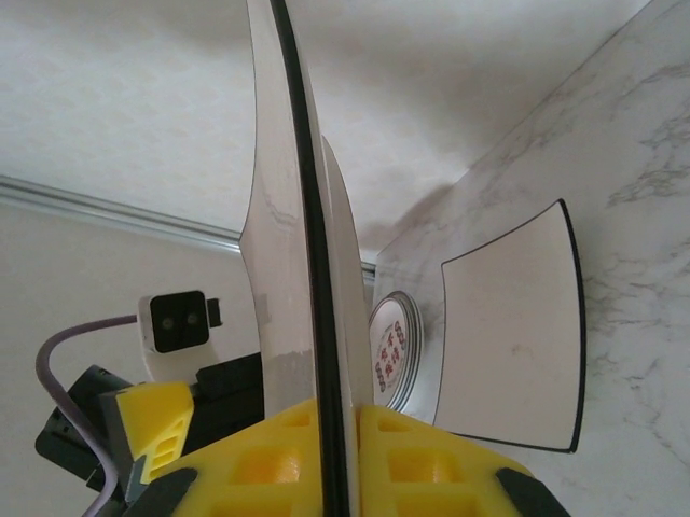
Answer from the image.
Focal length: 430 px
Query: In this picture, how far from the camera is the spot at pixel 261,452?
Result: That's 71 mm.
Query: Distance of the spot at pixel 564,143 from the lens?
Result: The depth is 432 mm.
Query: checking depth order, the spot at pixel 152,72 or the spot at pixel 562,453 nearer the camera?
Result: The spot at pixel 562,453 sits closer.
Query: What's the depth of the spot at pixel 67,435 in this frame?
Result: It's about 311 mm away.
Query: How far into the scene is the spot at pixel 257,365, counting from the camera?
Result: I'd say 319 mm.
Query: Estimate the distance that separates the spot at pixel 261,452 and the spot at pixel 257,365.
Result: Looks like 258 mm.
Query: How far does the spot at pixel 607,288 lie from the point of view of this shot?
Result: Its depth is about 345 mm.
